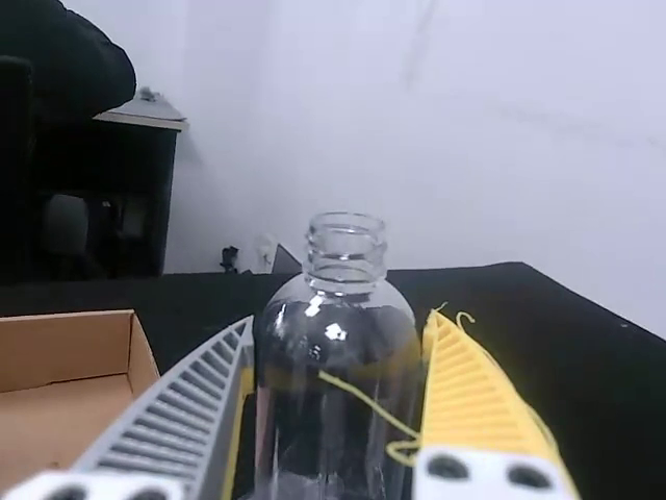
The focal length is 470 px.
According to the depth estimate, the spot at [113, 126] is 141 cm from the camera.
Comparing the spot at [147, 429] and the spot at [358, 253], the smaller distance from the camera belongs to the spot at [147, 429].
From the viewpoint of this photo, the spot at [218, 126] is 162 cm away.
